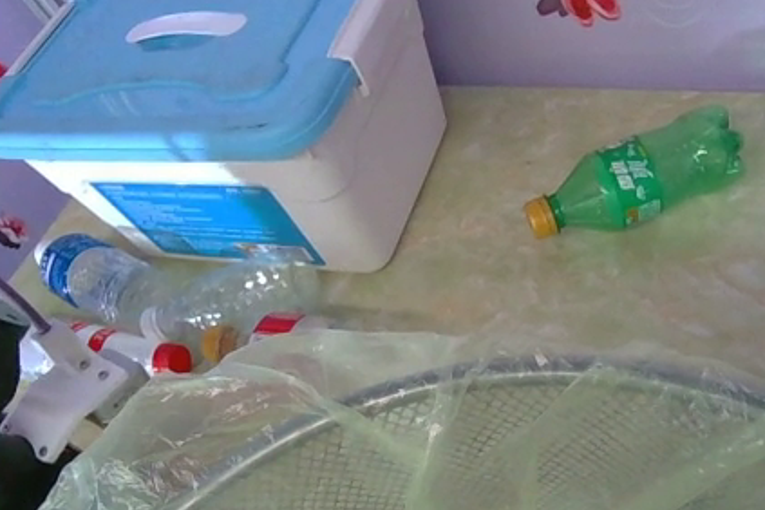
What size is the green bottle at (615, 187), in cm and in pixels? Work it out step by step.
Actual size ≈ 16.0 cm
Edge pixels: (531, 223), (739, 135)
Size in pixels = sqrt((739 - 531)^2 + (223 - 135)^2) = 226 px
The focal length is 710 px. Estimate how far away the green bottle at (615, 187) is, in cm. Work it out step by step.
Distance from the camera = focal length * actual size / size in pixels = 710 * 16.0 / 226 = 50.3 cm
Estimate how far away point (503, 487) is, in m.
0.206
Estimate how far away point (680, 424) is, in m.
0.172
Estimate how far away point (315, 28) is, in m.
0.479
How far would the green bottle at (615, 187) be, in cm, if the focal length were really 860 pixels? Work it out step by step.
Distance from the camera = focal length * actual size / size in pixels = 860 * 16.0 / 226 = 60.9 cm
